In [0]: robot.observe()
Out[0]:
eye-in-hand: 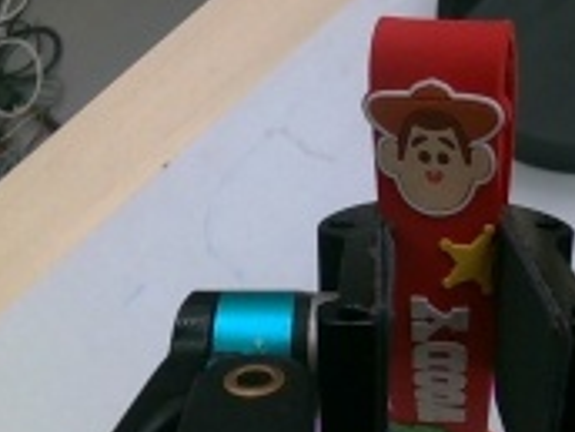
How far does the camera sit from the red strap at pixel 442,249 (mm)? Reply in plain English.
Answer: Seen from the camera, the red strap at pixel 442,249 lies at a depth of 100 millimeters.
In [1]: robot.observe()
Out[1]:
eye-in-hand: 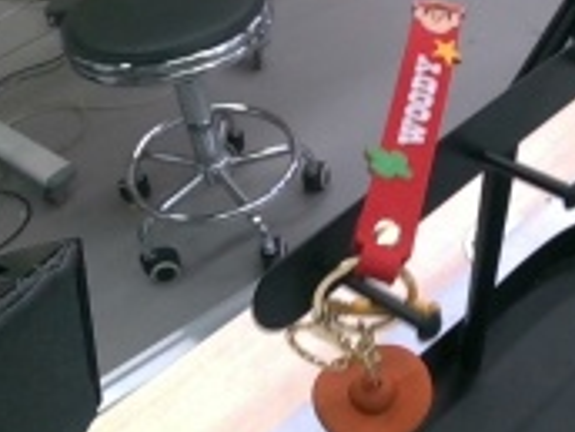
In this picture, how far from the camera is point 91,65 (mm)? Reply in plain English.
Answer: Seen from the camera, point 91,65 lies at a depth of 1053 millimeters.
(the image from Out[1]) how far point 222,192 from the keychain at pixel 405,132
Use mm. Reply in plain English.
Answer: Taking depth into account, point 222,192 and the keychain at pixel 405,132 are 1224 millimeters apart.
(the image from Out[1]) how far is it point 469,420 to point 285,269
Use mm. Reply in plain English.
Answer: As the crow flies, point 469,420 to point 285,269 is 204 millimeters.
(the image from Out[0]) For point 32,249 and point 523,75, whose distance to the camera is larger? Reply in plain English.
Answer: For point 32,249 versus point 523,75, the deeper object is point 32,249.
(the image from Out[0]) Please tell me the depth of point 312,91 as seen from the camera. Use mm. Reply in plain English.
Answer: Point 312,91 has a depth from the camera of 397 millimeters.
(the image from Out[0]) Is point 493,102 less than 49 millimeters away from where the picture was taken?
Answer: No.
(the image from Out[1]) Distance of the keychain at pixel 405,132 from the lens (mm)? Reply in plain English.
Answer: Relative to the camera, the keychain at pixel 405,132 sits at a depth of 211 millimeters.
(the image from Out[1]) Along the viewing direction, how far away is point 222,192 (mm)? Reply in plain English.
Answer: The distance between the lens and point 222,192 is 1425 millimeters.
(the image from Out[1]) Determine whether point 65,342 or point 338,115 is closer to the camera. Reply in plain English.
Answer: Between point 65,342 and point 338,115, the one that comes first in depth is point 65,342.
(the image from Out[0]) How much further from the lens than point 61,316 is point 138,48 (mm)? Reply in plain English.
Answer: The depth gap between point 61,316 and the farther point 138,48 is 918 millimeters.
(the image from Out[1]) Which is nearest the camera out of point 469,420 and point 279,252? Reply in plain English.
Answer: Out of point 469,420 and point 279,252, closest to the camera is point 469,420.
